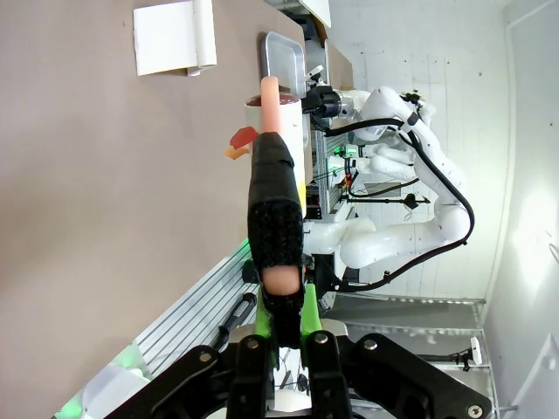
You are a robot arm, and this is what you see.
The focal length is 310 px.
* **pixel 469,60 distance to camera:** 3.04 m
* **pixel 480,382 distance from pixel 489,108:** 3.25 m
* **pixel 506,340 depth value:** 2.93 m
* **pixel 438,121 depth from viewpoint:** 3.46 m
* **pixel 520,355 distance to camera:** 2.51 m
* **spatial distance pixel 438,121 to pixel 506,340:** 2.80 m
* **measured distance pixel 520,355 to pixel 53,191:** 3.83 m
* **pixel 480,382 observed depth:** 2.80 m
